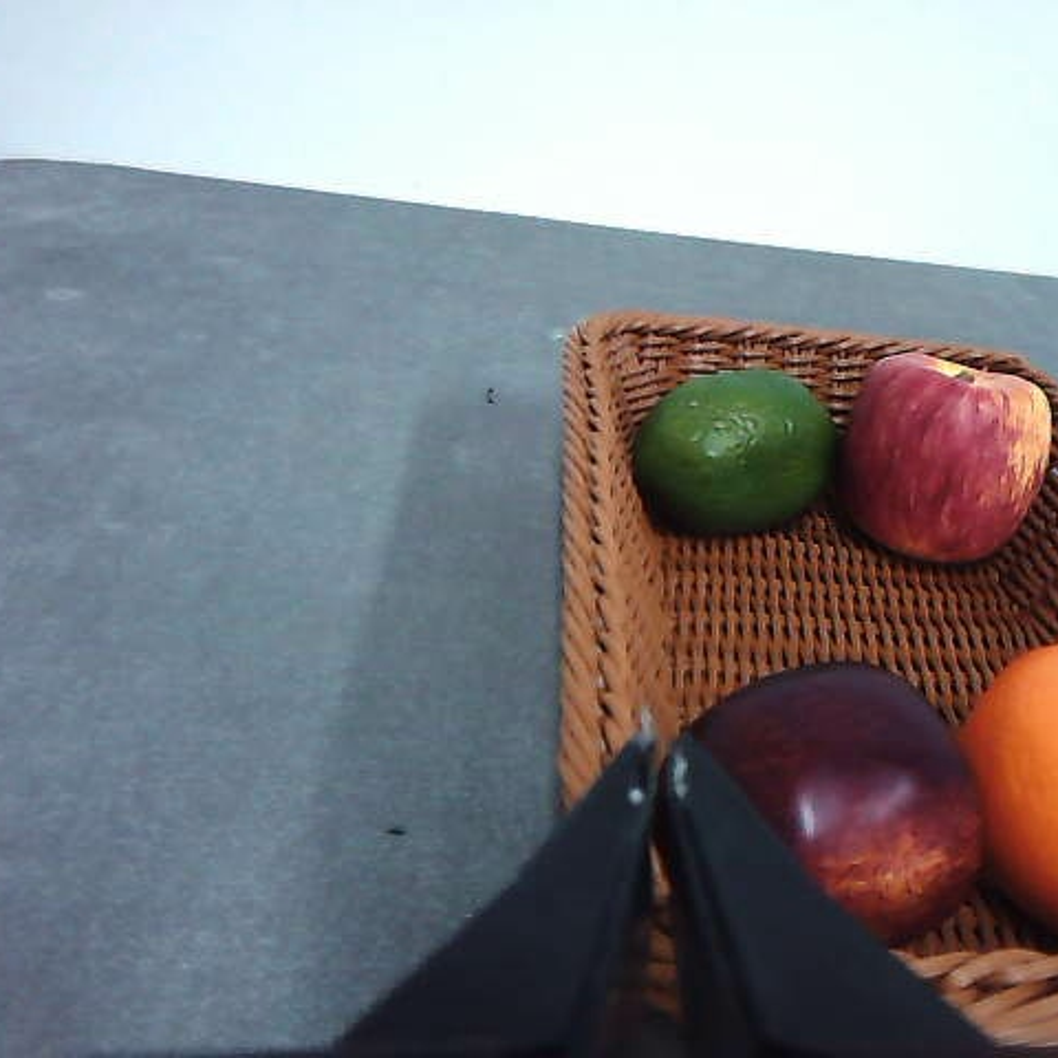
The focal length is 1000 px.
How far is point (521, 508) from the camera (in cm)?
38.8
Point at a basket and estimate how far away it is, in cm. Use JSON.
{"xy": [677, 618], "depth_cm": 32.3}
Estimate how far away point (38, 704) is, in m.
0.272
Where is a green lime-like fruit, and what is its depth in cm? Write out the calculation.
Pixel: (737, 446)
Edges: (636, 464), (835, 439)
Apparent size = sqrt((835 - 636)^2 + (464 - 439)^2) = 201 px
True size: about 7.3 cm
Depth = focal length * true size / apparent size = 1000 * 7.3 / 201 = 36.3 cm
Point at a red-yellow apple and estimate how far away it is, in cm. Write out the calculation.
Pixel: (946, 439)
Edges: (845, 437), (1040, 484)
Apparent size = sqrt((1040 - 845)^2 + (484 - 437)^2) = 201 px
True size: about 6.8 cm
Depth = focal length * true size / apparent size = 1000 * 6.8 / 201 = 33.8 cm
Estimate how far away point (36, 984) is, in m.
0.208
